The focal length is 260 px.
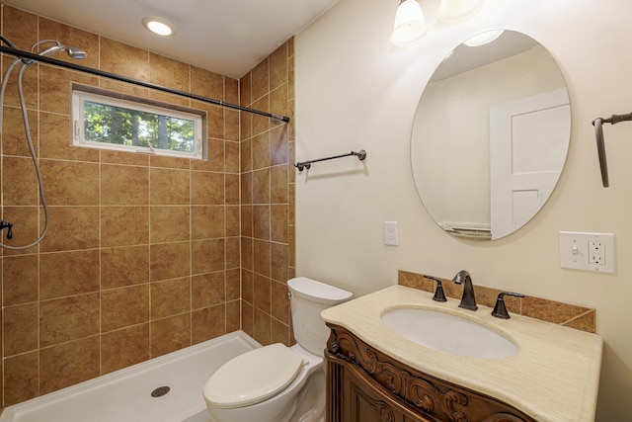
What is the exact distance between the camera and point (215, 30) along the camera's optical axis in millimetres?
1731

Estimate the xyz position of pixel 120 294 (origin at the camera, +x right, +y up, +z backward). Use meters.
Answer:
(-1.41, -0.60, -1.88)

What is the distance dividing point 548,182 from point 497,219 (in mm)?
189

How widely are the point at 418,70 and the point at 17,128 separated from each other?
228 centimetres

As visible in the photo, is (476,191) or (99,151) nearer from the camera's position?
(476,191)

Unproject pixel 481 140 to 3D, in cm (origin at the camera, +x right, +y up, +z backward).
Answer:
(64, 27, -100)

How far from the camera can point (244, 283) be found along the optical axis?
2412mm

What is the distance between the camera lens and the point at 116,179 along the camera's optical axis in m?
1.85

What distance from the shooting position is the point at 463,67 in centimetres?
102

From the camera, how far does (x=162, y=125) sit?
2146 mm

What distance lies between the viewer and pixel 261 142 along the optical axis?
7.06 feet

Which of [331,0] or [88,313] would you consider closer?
[331,0]

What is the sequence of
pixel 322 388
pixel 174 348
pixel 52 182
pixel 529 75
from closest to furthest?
pixel 529 75, pixel 322 388, pixel 52 182, pixel 174 348

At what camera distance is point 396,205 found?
1238 mm

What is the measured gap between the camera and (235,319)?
242 centimetres

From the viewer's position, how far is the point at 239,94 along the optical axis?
7.99 ft

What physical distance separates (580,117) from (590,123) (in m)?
0.03

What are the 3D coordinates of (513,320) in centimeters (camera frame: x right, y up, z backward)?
(65, -36, -85)

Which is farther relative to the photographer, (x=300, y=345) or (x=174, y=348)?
(x=174, y=348)

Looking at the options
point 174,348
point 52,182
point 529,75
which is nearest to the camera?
point 529,75

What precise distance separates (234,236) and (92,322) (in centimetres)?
113

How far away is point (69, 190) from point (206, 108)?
1144 mm

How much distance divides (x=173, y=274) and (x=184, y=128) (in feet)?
4.03
